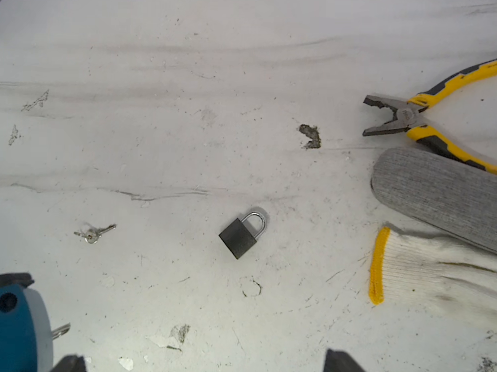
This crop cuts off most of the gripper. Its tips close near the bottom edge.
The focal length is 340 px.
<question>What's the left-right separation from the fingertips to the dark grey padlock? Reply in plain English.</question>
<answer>Estimate: 4.4 centimeters to the right.</answer>
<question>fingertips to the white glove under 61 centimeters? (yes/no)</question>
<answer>Yes.</answer>
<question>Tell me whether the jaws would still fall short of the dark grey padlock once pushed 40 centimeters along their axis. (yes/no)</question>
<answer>No.</answer>
